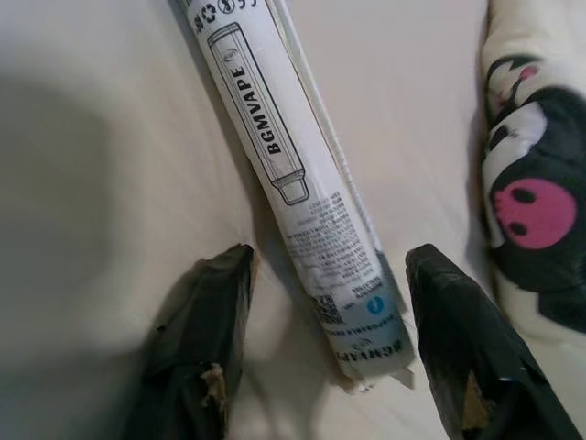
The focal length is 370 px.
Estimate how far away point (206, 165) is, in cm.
10.0
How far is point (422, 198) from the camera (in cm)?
16.6
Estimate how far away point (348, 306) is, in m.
0.100
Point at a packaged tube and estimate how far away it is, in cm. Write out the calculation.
Position in the image: (293, 184)
Edge pixels: (268, 200), (346, 165)
Size in the image = √((346 - 268)² + (200 - 165)²) = 85 px
Physical size ≈ 2.3 cm
Distance from the camera = focal length · physical size / size in the image = 370 · 2.3 / 85 = 10.0 cm
